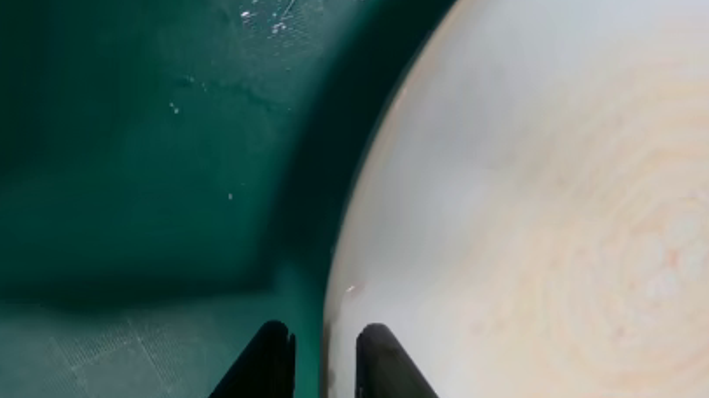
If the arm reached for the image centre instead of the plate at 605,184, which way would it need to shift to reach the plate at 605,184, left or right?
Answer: right
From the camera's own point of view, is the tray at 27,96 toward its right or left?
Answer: left
